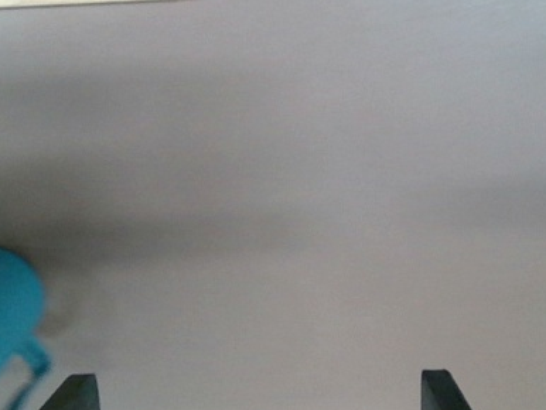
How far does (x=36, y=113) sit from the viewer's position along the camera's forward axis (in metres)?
0.354

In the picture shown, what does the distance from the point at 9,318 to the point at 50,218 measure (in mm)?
71

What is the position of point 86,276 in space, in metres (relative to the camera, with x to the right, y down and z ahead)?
(-0.128, 0.049, 0.387)

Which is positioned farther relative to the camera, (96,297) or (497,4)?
(96,297)

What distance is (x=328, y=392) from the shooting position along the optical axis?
0.410 metres

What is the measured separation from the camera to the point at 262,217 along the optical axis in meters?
0.370

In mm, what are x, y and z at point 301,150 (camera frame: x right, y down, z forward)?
(19, -36, 356)

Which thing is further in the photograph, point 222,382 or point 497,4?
point 222,382

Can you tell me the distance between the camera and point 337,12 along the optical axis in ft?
1.077

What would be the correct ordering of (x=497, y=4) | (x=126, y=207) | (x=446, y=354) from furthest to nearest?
1. (x=446, y=354)
2. (x=126, y=207)
3. (x=497, y=4)

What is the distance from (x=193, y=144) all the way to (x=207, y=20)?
7.9cm

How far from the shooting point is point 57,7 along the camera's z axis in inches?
13.04

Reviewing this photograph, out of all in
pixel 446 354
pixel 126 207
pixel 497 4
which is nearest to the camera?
pixel 497 4

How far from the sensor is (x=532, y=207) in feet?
1.185

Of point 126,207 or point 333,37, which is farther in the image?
point 126,207

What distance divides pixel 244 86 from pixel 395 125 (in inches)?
3.93

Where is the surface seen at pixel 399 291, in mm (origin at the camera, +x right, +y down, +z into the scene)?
(89, 61, 384)

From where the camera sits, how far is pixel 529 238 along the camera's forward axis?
14.48 inches

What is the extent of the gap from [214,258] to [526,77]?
0.237m

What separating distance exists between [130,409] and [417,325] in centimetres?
22.2

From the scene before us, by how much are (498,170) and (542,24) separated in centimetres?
9.5

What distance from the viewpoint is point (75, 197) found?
369mm

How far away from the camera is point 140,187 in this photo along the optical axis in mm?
367
